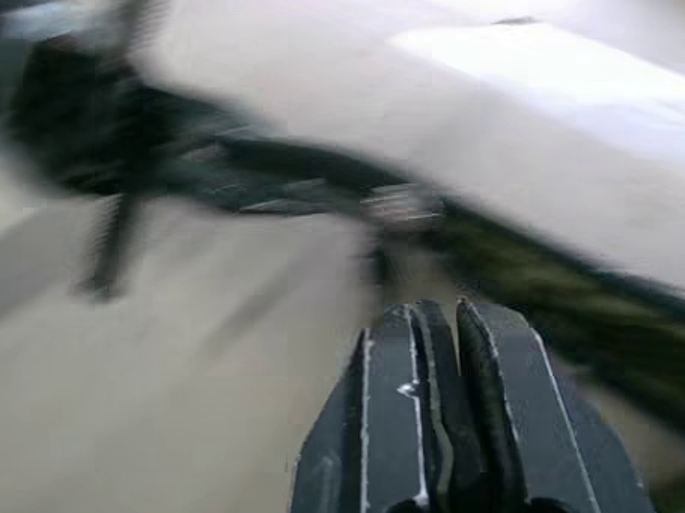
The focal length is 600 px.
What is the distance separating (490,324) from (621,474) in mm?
26

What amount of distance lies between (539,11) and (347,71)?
109 millimetres

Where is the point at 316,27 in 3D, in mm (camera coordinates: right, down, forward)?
(-15, -139, 359)

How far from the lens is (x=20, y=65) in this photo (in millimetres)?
181

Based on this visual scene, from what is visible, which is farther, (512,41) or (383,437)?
(512,41)

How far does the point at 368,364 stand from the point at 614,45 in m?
0.27

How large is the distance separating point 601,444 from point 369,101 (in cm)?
26.2

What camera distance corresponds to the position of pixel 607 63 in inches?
10.87

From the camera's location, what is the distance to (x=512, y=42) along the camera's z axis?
0.994ft

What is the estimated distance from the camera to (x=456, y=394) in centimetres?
7.1

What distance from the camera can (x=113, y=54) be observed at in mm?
191

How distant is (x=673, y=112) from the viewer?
249mm

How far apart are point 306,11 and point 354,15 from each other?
0.04 m

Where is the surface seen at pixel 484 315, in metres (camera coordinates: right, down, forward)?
(0.020, 0.008, 0.082)

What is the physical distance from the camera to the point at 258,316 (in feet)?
0.78

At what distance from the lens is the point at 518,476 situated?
0.06 metres

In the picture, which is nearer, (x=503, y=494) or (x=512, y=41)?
(x=503, y=494)

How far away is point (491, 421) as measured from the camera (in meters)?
0.07

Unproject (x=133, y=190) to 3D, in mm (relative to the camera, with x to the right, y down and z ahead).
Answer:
(-71, -23, 205)

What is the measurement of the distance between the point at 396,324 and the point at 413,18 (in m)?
0.30
